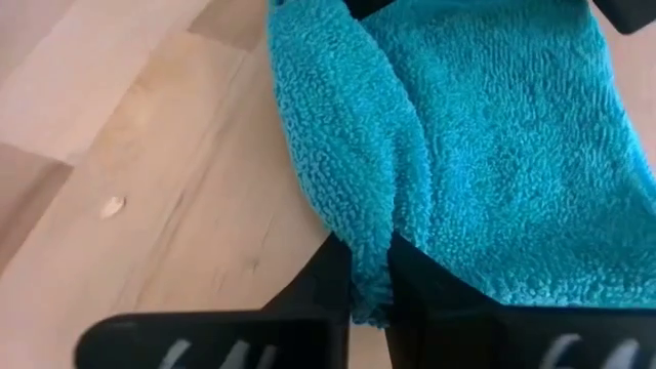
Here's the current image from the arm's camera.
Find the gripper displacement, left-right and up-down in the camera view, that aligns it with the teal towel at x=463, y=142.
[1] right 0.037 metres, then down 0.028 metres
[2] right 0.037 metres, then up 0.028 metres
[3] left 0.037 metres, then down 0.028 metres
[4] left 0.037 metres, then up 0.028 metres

[2]

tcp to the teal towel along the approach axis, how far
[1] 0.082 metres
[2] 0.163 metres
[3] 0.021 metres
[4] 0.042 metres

[3]

